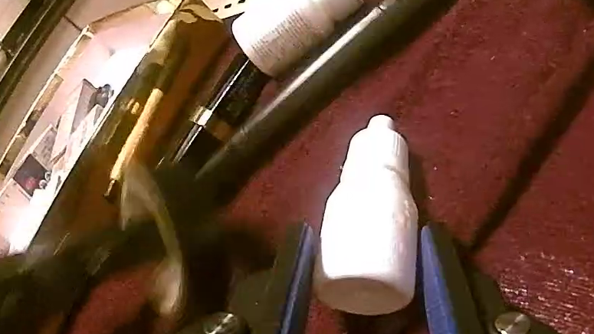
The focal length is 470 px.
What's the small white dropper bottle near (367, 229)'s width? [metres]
0.025 metres
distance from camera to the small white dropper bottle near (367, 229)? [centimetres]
11.3 centimetres
